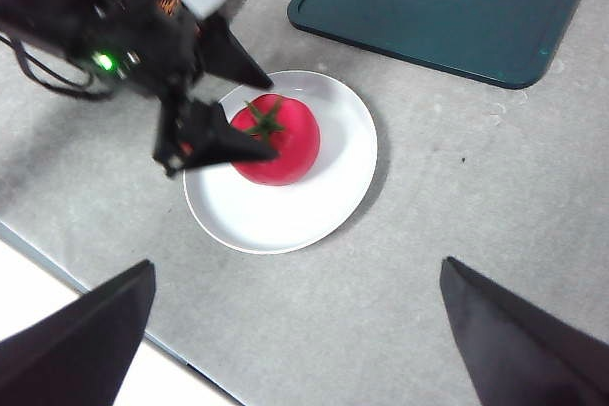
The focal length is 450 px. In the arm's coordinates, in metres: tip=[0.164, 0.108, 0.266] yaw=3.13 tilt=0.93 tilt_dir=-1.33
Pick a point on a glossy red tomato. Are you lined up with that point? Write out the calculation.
Glossy red tomato: pixel (277, 120)
Where the gripper would land if lowered straight down: (404, 366)
Offset right in the picture ≈ -0.073 m
Offset up in the picture ≈ 0.179 m
Picture right, in the arm's axes = (cos(yaw), sin(yaw)) = (cos(3.13), sin(3.13)) = (-1.000, 0.012)
Picture up, in the arm's axes = (-sin(yaw), cos(yaw)) = (-0.012, -1.000)
Move = offset right × picture right + offset up × picture up = -0.073 × (-1.000, 0.012) + 0.179 × (-0.012, -1.000) = (0.071, -0.180) m
New position = tip + move = (0.164, 0.108) + (0.071, -0.180) = (0.235, -0.072) m
Length of the move = √(0.071² + (-0.180)²) = 0.193 m
Lined up (within 0.02 m)? 0.193 ≥ 0.02, so no
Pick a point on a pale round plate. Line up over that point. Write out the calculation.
Pale round plate: pixel (248, 216)
Where the gripper would land if lowered straight down: (404, 366)
Offset right in the picture ≈ -0.123 m
Offset up in the picture ≈ 0.126 m
Picture right, in the arm's axes = (cos(yaw), sin(yaw)) = (cos(3.13), sin(3.13)) = (-1.000, 0.012)
Picture up, in the arm's axes = (-sin(yaw), cos(yaw)) = (-0.012, -1.000)
Move = offset right × picture right + offset up × picture up = -0.123 × (-1.000, 0.012) + 0.126 × (-0.012, -1.000) = (0.121, -0.127) m
New position = tip + move = (0.164, 0.108) + (0.121, -0.127) = (0.285, -0.019) m
Length of the move = √(0.121² + (-0.127)²) = 0.175 m
Lined up before the move (within 0.02 m)? 0.175 ≥ 0.02, so no
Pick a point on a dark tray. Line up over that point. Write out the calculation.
Dark tray: pixel (477, 8)
Where the gripper would land if lowered straight down: (404, 366)
Offset right in the picture ≈ 0.105 m
Offset up in the picture ≈ 0.312 m
Picture right, in the arm's axes = (cos(yaw), sin(yaw)) = (cos(3.13), sin(3.13)) = (-1.000, 0.012)
Picture up, in the arm's axes = (-sin(yaw), cos(yaw)) = (-0.012, -1.000)
Move = offset right × picture right + offset up × picture up = 0.105 × (-1.000, 0.012) + 0.312 × (-0.012, -1.000) = (-0.109, -0.311) m
New position = tip + move = (0.164, 0.108) + (-0.109, -0.311) = (0.055, -0.203) m
Length of the move = √((-0.109)² + (-0.311)²) = 0.330 m
Lined up before the move (within 0.02 m)? 0.330 ≥ 0.02, so no
